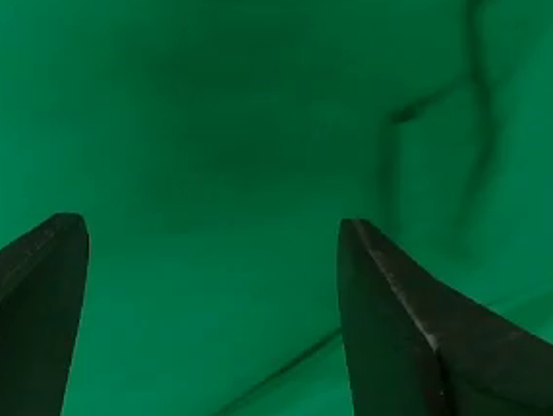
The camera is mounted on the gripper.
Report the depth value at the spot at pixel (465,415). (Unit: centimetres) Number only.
7
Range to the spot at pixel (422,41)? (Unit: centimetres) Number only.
20
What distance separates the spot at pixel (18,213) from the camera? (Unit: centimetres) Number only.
21
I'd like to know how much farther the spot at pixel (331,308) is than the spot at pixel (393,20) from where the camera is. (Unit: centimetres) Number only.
6
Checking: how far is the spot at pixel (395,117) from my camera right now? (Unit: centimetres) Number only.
22
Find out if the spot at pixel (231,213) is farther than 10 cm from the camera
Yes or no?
Yes
